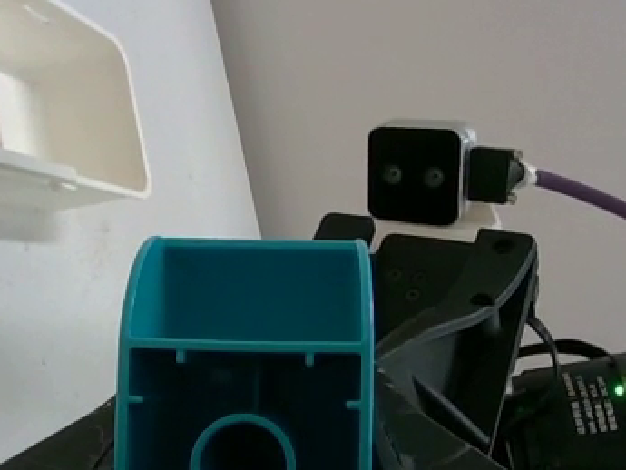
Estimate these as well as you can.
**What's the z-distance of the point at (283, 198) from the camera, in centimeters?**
Estimated at 85.4 centimeters.

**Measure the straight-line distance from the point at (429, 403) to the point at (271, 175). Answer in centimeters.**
Roughly 66.6 centimeters in a straight line.

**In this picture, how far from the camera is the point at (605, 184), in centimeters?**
The point at (605, 184) sits about 77.0 centimeters away.

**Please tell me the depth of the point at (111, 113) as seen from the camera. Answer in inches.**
16.6 inches.

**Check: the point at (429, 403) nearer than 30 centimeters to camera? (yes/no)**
yes

